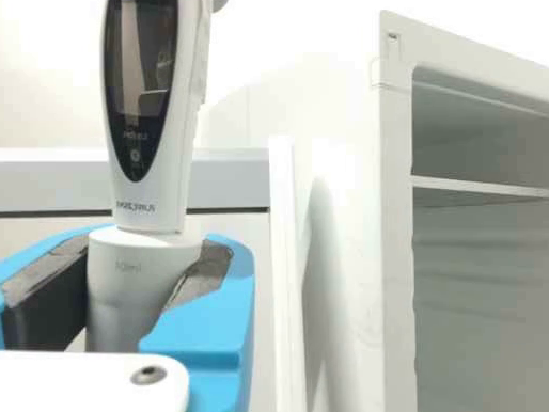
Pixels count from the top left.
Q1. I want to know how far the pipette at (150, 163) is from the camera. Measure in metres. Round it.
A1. That's 0.11 metres.

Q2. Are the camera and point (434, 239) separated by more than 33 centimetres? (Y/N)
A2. Y

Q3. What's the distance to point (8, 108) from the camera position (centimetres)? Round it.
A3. The depth is 109 centimetres.

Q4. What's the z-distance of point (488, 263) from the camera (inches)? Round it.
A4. I'd say 22 inches.

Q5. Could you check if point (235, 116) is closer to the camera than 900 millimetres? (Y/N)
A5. Y

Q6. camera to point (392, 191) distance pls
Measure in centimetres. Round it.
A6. Estimated at 34 centimetres.

